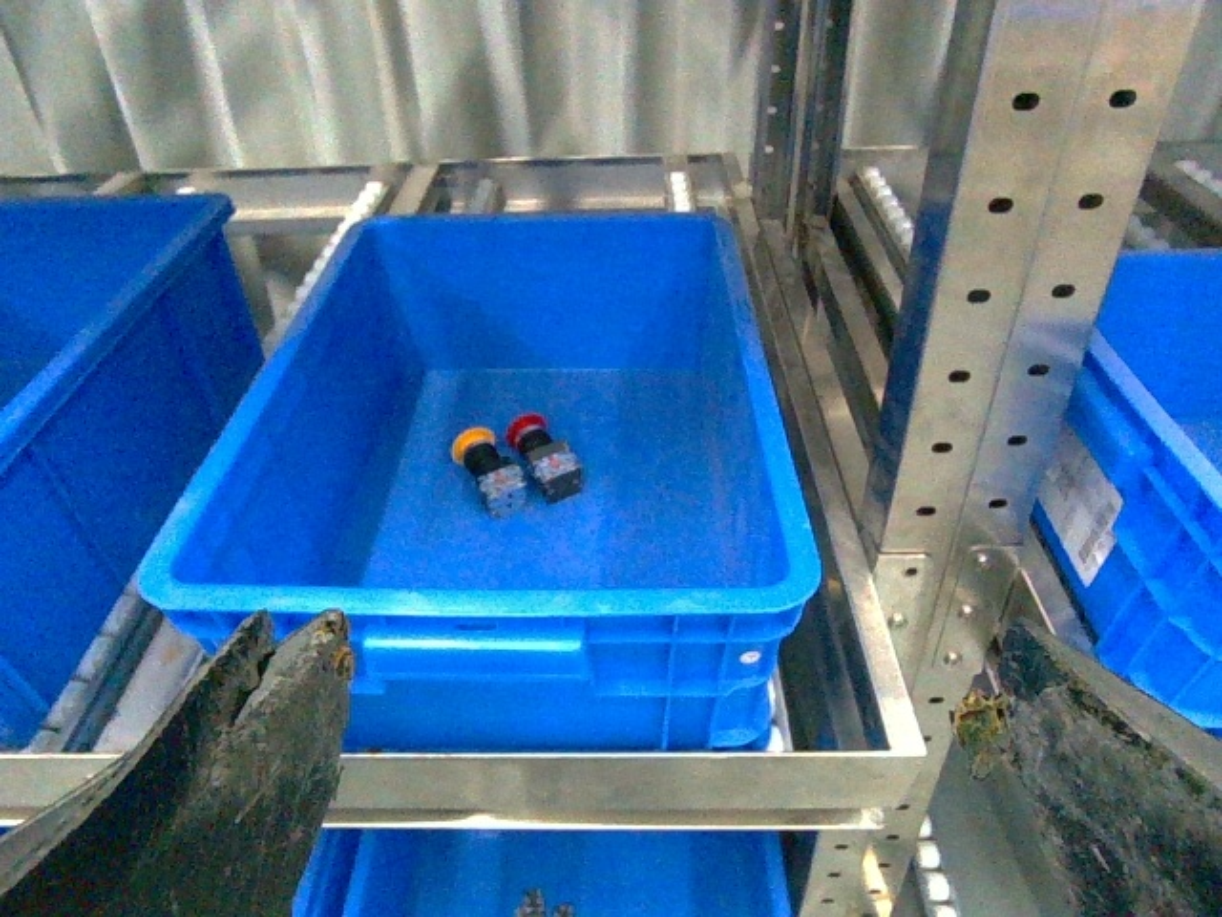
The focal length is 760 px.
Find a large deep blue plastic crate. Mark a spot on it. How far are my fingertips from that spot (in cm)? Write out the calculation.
Where the fingertips would meet: pixel (671, 638), depth ≈ 10.0 cm
Large deep blue plastic crate: pixel (617, 616), depth ≈ 34.8 cm
Ahead = object depth - fingertip depth = 34.8 - 10.0 = 24.8 cm
Right of the fingertips ≈ -0.5 cm
Down from the fingertips ≈ 4.5 cm
Distance = sqrt(ahead^2 + right^2 + down^2) = sqrt(24.8^2 + (-0.5)^2 + 4.5^2) = 25.2 cm
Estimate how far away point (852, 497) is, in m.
0.611
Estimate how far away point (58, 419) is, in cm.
49.2
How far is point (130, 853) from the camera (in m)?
0.062
